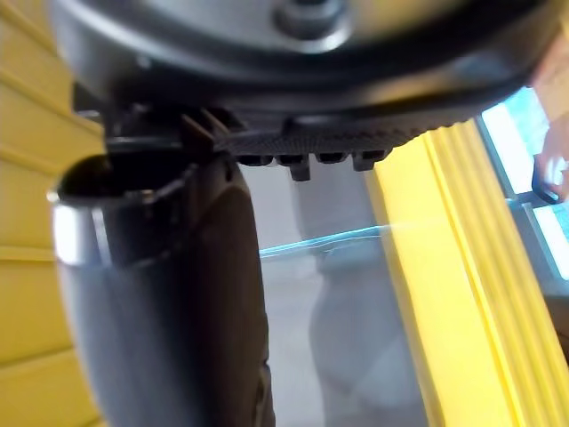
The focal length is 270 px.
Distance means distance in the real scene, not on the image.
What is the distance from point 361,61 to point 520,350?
25.7 centimetres

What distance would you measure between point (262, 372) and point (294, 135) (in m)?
0.073

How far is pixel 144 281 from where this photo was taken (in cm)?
5.0

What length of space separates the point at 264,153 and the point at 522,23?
6.4 cm

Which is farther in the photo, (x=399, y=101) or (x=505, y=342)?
(x=505, y=342)

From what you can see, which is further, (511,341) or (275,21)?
(511,341)

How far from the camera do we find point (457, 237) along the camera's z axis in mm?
227

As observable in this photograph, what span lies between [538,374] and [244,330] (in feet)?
0.816

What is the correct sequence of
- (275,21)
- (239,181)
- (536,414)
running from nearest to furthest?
1. (275,21)
2. (239,181)
3. (536,414)

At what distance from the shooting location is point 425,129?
0.069m

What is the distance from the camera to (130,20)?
4.5 cm

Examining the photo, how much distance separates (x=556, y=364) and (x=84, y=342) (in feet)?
0.958

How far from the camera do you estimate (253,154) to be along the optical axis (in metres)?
0.085

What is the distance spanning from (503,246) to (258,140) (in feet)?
0.776

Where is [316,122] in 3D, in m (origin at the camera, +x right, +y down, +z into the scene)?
(0.006, -0.022, 0.060)

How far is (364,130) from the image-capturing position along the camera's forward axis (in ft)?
0.216

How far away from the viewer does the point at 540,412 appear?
191 millimetres

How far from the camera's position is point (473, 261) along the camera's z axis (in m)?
0.217

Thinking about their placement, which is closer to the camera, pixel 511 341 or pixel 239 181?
pixel 239 181

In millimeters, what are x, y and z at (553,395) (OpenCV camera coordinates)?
(197, 129, 192)

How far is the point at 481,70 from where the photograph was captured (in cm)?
5.1

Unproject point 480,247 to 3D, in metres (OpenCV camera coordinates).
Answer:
(0.156, 0.021, 0.218)

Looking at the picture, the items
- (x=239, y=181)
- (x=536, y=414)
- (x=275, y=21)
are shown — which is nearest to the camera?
(x=275, y=21)
